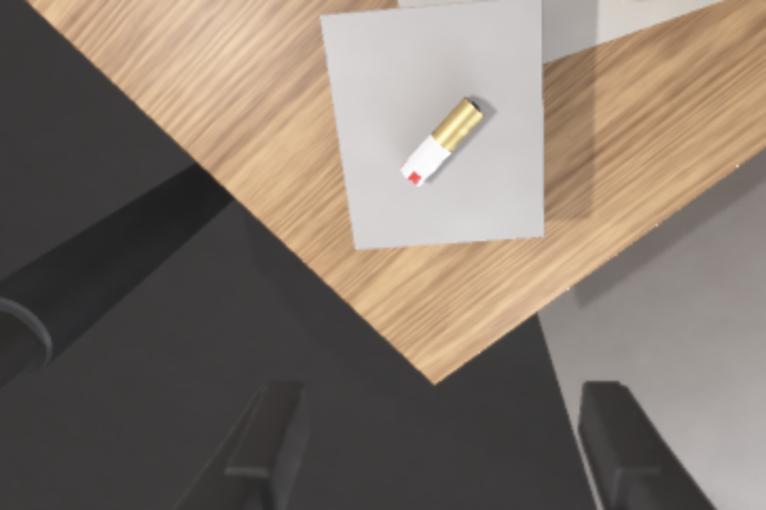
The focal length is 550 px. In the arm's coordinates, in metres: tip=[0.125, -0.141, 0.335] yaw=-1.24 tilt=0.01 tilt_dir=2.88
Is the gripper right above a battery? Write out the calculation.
Battery: at (443, 140)
Going straight down, the gripper lands at: (444, 146)
Gap right in the picture: about -0.001 m
Gap up in the picture: about 0.004 m
Picture right, in the arm's axes = (cos(yaw), sin(yaw)) = (cos(-1.24), sin(-1.24)) = (0.325, -0.946)
Picture up, in the arm's axes = (-sin(yaw), cos(yaw)) = (0.946, 0.325)
Move = gap right * picture right + gap up * picture up = -0.001 * (0.325, -0.946) + 0.004 * (0.946, 0.325) = (0.003, 0.002) m
Goal = tip + move = (0.125, -0.141) + (0.003, 0.002) = (0.128, -0.139) m
Distance to move = sqrt(0.003^2 + 0.002^2) = 0.004 m
Lined up (within 0.02 m)? 0.004 < 0.02, so yes
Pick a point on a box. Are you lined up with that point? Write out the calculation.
Box: at (415, 94)
Going straight down, the gripper lands at: (444, 146)
Gap right in the picture: about -0.020 m
Gap up in the picture: about 0.032 m
Picture right, in the arm's axes = (cos(yaw), sin(yaw)) = (cos(-1.24), sin(-1.24)) = (0.325, -0.946)
Picture up, in the arm's axes = (-sin(yaw), cos(yaw)) = (0.946, 0.325)
Move = gap right * picture right + gap up * picture up = -0.020 * (0.325, -0.946) + 0.032 * (0.946, 0.325) = (0.024, 0.029) m
Goal = tip + move = (0.125, -0.141) + (0.024, 0.029) = (0.149, -0.112) m
Distance to move = sqrt(0.024^2 + 0.029^2) = 0.038 m
Lined up (within 0.02 m)? 0.038 >= 0.02, so no
